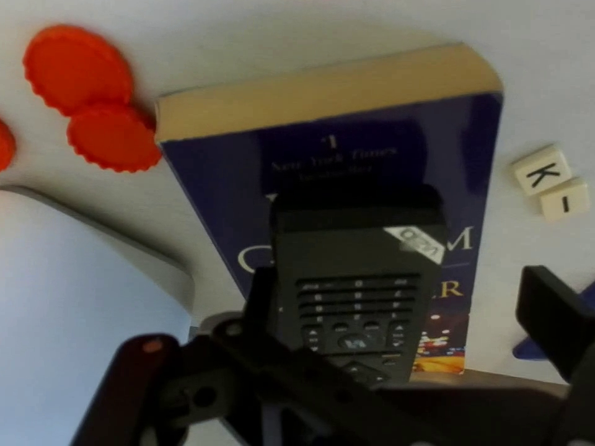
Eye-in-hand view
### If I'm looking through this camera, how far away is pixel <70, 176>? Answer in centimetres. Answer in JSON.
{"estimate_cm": 19.0}

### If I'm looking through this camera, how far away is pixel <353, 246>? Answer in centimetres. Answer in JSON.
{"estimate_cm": 14.3}

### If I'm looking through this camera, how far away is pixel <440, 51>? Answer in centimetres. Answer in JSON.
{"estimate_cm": 14.4}

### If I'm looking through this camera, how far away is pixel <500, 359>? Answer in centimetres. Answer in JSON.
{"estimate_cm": 32.3}

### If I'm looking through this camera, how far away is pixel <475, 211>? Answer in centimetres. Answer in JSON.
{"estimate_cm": 16.4}

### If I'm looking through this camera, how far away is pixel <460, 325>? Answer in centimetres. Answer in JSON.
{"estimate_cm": 22.9}

